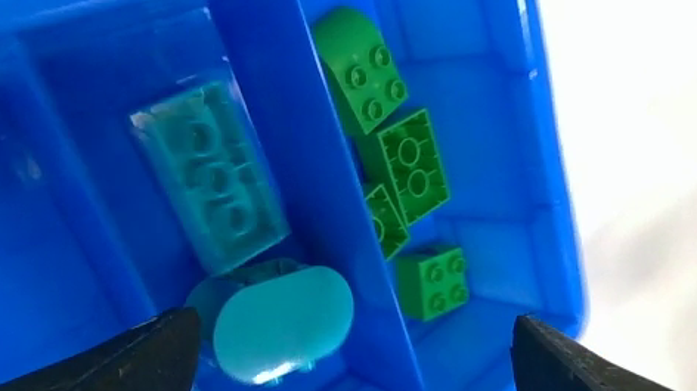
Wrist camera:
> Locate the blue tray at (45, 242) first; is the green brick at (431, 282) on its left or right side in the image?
right
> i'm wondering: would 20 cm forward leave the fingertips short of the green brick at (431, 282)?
no
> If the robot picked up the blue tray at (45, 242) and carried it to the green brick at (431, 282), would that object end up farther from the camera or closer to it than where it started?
farther
